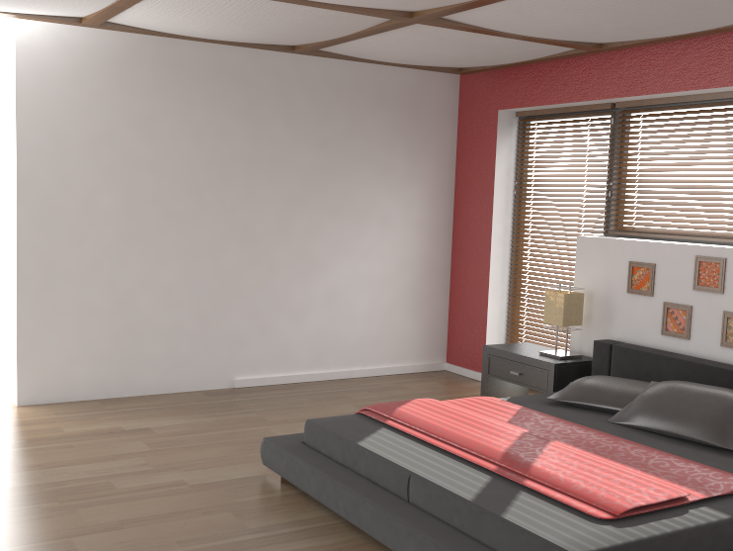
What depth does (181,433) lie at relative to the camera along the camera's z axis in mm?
5067

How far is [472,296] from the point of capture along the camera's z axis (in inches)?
276

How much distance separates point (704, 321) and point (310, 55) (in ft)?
10.8

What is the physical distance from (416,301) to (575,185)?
1.60 metres

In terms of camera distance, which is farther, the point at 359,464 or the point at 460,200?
the point at 460,200

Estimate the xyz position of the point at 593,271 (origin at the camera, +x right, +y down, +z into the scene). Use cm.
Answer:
(148, -3, 577)

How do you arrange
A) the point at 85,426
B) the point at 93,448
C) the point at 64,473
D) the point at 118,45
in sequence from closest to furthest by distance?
the point at 64,473 → the point at 93,448 → the point at 85,426 → the point at 118,45

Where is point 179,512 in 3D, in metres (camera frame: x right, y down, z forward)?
(-0.82, 1.04, 3.81)

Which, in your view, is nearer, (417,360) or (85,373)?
(85,373)

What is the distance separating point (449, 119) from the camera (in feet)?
23.3

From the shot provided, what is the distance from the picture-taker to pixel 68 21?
16.8 feet

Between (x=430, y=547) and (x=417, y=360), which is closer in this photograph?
(x=430, y=547)

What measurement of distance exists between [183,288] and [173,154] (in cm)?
92

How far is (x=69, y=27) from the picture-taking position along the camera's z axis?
5.50m

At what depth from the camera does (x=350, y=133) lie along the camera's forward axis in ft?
21.8

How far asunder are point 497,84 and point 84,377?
3.69 meters

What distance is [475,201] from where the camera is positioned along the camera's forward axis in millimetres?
6961

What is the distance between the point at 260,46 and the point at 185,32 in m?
0.67

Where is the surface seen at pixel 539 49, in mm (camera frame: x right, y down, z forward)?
(1088, -1414, 5548)

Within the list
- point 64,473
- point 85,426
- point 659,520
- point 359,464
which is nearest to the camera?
point 659,520

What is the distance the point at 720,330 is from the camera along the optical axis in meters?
4.96

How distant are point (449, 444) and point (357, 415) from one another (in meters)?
0.67

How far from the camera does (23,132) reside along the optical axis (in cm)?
541
